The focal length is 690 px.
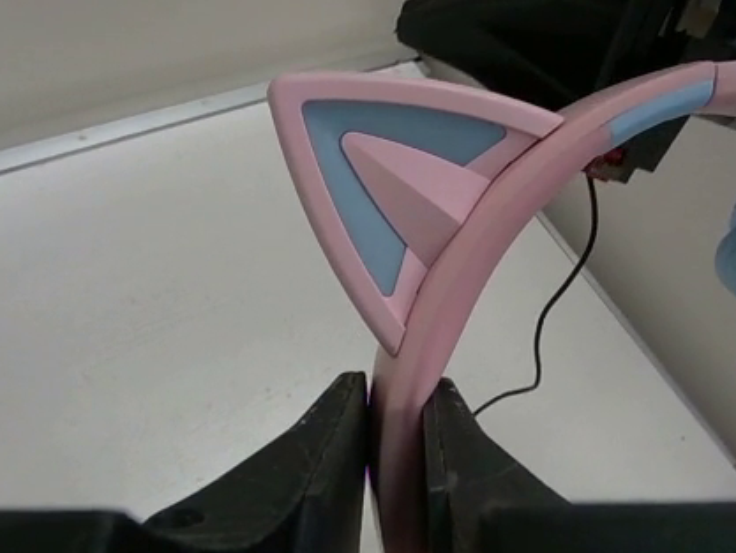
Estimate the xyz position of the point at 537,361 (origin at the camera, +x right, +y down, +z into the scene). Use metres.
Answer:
(0.175, 0.088, 0.697)

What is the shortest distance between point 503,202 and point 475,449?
51mm

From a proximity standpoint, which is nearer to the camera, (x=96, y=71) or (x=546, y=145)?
(x=546, y=145)

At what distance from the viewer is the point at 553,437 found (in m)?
0.659

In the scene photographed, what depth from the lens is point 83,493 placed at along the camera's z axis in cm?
52.6

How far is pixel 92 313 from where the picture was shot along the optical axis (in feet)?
1.968

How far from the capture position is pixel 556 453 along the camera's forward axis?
65.1cm

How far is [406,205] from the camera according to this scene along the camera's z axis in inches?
5.09

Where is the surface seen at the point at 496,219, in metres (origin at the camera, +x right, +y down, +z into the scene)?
(0.024, -0.010, 0.128)

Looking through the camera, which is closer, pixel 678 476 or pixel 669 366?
pixel 678 476

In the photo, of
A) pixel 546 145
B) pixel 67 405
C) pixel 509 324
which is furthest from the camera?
pixel 509 324

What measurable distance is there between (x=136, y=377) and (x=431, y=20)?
1.422 feet

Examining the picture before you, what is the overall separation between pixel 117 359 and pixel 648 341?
21.98 inches

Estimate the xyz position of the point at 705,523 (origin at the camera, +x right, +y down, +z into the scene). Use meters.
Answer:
(0.017, 0.012, 0.032)

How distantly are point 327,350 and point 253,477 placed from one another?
554 millimetres

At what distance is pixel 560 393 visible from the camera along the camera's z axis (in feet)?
2.252

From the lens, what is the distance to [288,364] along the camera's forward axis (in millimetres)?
623

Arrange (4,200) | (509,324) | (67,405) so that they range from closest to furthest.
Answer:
(67,405)
(4,200)
(509,324)

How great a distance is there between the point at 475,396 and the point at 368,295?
0.551m

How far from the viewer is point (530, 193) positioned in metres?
0.128

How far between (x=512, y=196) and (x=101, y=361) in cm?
52.0

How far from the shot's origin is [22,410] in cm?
54.5

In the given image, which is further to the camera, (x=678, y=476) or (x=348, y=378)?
(x=678, y=476)
